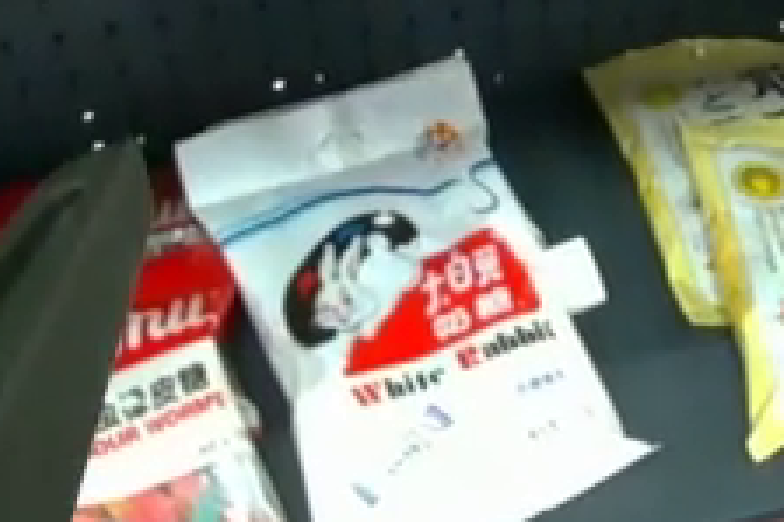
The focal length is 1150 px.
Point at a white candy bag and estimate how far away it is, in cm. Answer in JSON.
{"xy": [362, 215], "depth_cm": 50.7}
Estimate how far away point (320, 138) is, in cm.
52.8
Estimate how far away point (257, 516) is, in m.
0.44
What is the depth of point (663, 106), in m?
0.60
